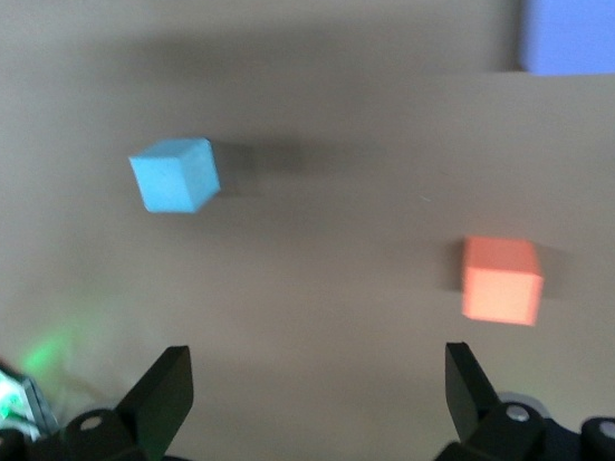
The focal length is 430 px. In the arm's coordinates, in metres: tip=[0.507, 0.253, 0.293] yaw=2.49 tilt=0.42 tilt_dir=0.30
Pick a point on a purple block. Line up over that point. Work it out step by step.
Purple block: pixel (578, 28)
Spot straight below the gripper: (408, 127)
Offset right in the image ≈ 0.119 m
Offset up in the image ≈ 0.097 m
Image right, in the arm's axes = (cos(yaw), sin(yaw)) = (cos(2.49), sin(2.49)) = (-0.795, 0.606)
Image up, in the arm's axes = (-sin(yaw), cos(yaw)) = (-0.606, -0.795)
Move = offset right × image right + offset up × image up = 0.119 × (-0.795, 0.606) + 0.097 × (-0.606, -0.795) = (-0.153, -0.005) m
New position = tip + move = (0.507, 0.253) + (-0.153, -0.005) = (0.354, 0.248) m
Distance to move = √((-0.153)² + (-0.005)²) = 0.153 m
Lined up before moving (within 0.02 m)? 0.153 ≥ 0.02, so no
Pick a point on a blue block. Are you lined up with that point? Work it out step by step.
Blue block: pixel (174, 176)
Spot straight below the gripper: (408, 127)
Offset right in the image ≈ -0.226 m
Offset up in the image ≈ -0.049 m
Image right, in the arm's axes = (cos(yaw), sin(yaw)) = (cos(2.49), sin(2.49)) = (-0.795, 0.606)
Image up, in the arm's axes = (-sin(yaw), cos(yaw)) = (-0.606, -0.795)
Move = offset right × image right + offset up × image up = -0.226 × (-0.795, 0.606) + (-0.049) × (-0.606, -0.795) = (0.209, -0.098) m
New position = tip + move = (0.507, 0.253) + (0.209, -0.098) = (0.716, 0.155) m
Distance to move = √(0.209² + (-0.098)²) = 0.231 m
Lined up (within 0.02 m)? 0.231 ≥ 0.02, so no
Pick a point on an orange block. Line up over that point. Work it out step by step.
Orange block: pixel (501, 278)
Spot straight below the gripper: (408, 127)
Offset right in the image ≈ 0.101 m
Offset up in the image ≈ -0.126 m
Image right, in the arm's axes = (cos(yaw), sin(yaw)) = (cos(2.49), sin(2.49)) = (-0.795, 0.606)
Image up, in the arm's axes = (-sin(yaw), cos(yaw)) = (-0.606, -0.795)
Move = offset right × image right + offset up × image up = 0.101 × (-0.795, 0.606) + (-0.126) × (-0.606, -0.795) = (-0.004, 0.161) m
New position = tip + move = (0.507, 0.253) + (-0.004, 0.161) = (0.503, 0.414) m
Distance to move = √((-0.004)² + 0.161²) = 0.161 m
Lined up before moving (within 0.02 m)? 0.161 ≥ 0.02, so no
